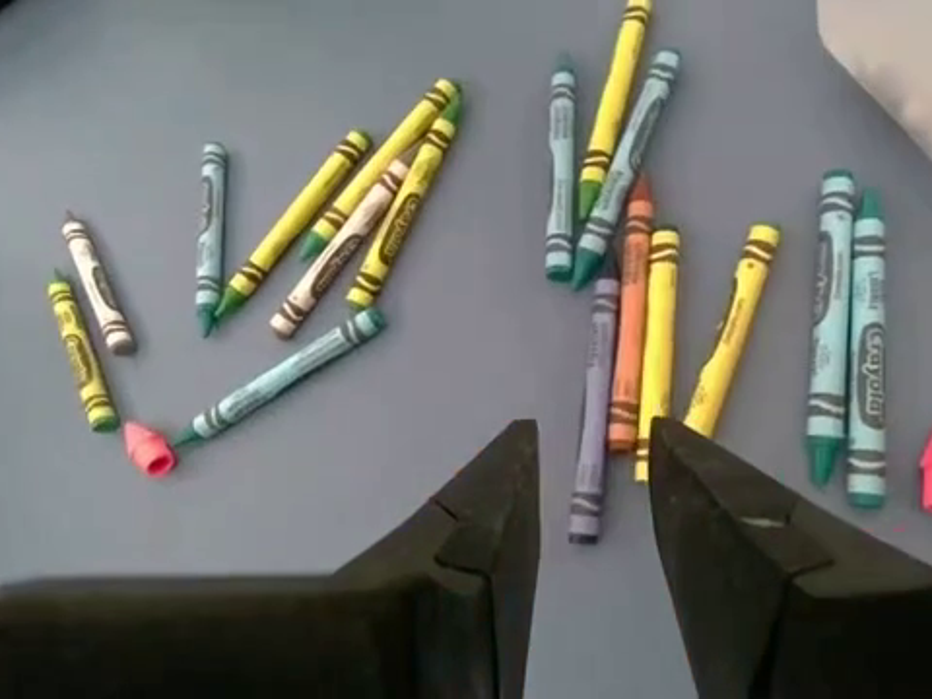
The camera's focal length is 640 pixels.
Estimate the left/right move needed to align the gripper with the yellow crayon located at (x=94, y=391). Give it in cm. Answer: Looks like 18.4 cm left.
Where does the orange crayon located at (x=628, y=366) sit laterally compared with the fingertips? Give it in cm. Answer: It comes to 1.6 cm right.
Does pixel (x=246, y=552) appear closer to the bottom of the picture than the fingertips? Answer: Yes.
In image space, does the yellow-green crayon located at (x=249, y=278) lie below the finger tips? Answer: No.
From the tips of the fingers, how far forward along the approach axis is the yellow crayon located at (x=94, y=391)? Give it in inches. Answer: 5.0 in from the fingertips.
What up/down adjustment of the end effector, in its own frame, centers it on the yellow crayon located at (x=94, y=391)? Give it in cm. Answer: The gripper should go 4.8 cm down.
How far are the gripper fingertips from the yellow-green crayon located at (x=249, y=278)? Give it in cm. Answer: It measures 18.5 cm.
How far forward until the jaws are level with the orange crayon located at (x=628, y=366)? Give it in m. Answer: Estimated 0.077 m.
